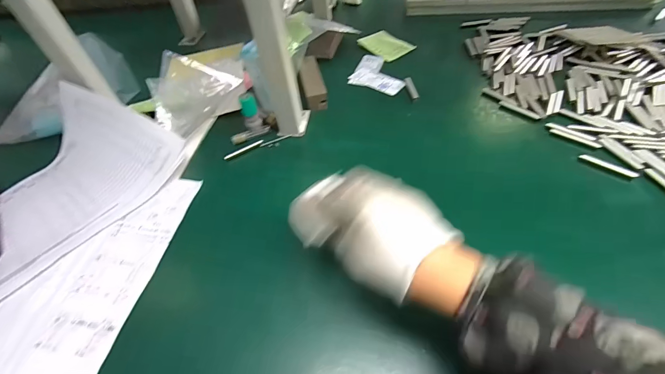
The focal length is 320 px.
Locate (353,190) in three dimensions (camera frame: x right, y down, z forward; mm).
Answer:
(17, 3, 266)

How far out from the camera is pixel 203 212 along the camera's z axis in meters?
0.408

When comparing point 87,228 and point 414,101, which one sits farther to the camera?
point 414,101

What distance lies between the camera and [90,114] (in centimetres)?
48.6

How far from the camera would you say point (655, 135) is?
0.422 m

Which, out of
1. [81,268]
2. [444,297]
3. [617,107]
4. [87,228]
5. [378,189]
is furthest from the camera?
[617,107]

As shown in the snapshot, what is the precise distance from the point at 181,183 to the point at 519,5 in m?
0.745

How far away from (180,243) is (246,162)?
144 millimetres

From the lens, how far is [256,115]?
49.3 centimetres

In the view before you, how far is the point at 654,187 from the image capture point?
372 millimetres

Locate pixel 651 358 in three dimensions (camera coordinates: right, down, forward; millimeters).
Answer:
(161, 86, 162)

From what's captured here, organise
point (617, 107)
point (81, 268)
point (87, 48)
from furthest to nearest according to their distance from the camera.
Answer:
point (87, 48) > point (617, 107) > point (81, 268)

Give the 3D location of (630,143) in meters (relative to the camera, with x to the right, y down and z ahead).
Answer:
(0.385, -0.056, 0.417)

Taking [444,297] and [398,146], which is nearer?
[444,297]

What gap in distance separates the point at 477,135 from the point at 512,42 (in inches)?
10.91

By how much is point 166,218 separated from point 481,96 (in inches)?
19.21

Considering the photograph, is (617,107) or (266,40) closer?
(266,40)

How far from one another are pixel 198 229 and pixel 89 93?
28.8 cm

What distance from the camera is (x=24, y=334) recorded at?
0.325 m

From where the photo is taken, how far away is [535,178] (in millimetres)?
401

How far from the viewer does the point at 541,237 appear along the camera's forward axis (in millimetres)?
372

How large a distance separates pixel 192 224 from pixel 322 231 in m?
0.198

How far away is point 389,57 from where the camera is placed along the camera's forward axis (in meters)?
0.616
